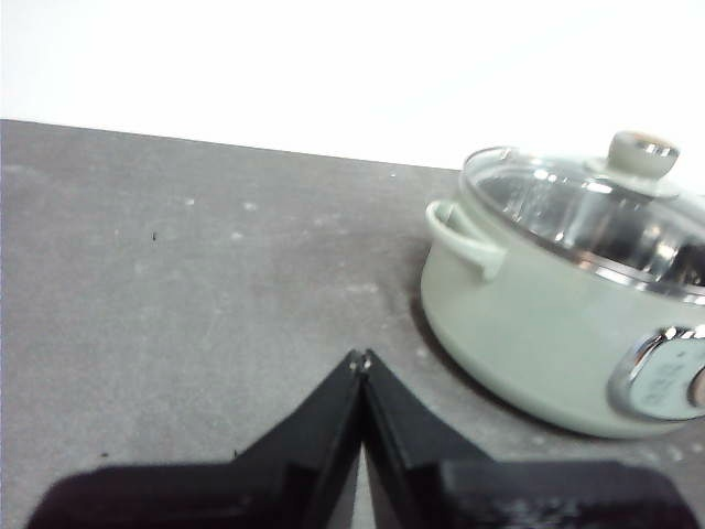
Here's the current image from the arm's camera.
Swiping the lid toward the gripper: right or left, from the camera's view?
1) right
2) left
2
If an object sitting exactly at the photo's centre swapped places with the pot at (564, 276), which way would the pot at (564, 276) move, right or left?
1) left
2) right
1
